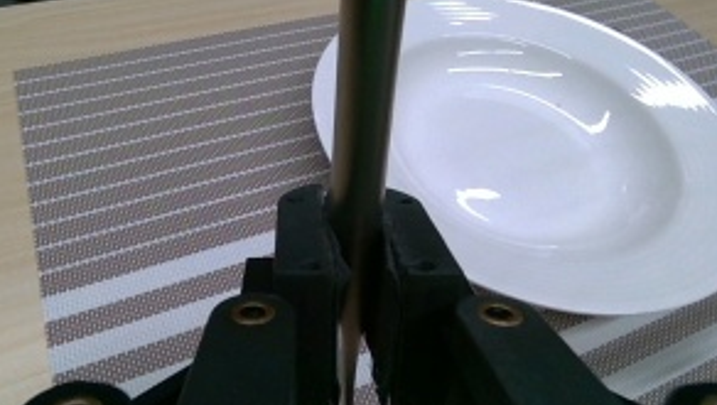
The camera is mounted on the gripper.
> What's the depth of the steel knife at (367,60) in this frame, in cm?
about 7.1 cm
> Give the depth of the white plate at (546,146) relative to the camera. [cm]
about 29.7 cm
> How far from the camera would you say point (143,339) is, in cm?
about 20.0 cm
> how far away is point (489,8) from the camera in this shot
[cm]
about 32.6 cm
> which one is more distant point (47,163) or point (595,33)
point (595,33)
